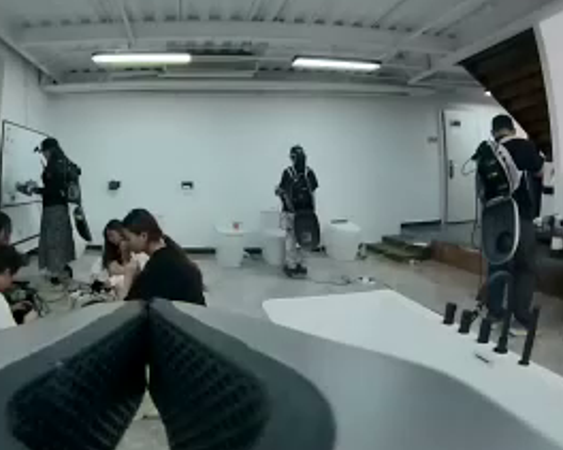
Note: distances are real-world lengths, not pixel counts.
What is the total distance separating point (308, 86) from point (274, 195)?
68.23 inches

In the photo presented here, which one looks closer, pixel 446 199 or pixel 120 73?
pixel 120 73

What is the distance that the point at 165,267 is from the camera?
158.8 cm

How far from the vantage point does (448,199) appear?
19.926 ft

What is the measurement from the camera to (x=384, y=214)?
5.785 m

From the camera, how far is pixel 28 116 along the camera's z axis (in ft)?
10.504

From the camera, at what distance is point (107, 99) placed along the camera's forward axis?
13.459 ft

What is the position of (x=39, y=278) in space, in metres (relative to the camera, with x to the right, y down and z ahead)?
(-2.511, 0.727, 2.886)

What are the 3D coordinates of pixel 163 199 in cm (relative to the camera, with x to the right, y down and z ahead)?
(-173.9, -34.5, 465.5)

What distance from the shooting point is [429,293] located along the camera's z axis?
390.4 centimetres

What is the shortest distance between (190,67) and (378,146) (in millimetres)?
3326

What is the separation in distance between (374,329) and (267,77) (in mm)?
4153

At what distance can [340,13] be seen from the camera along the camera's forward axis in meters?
3.239

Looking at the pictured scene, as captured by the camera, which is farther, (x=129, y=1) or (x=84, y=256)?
(x=84, y=256)

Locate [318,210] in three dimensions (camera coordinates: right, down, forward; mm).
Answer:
(588, -229, 5405)

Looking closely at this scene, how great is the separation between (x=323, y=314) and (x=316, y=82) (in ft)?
13.413

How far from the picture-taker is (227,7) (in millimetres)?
2830

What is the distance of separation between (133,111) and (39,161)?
1724 millimetres

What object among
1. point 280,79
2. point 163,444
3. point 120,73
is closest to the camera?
point 163,444

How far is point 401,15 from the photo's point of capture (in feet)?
11.074

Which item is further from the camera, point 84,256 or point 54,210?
point 84,256

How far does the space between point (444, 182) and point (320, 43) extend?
3725 millimetres

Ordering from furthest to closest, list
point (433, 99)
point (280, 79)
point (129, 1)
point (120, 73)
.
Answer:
point (433, 99), point (280, 79), point (120, 73), point (129, 1)
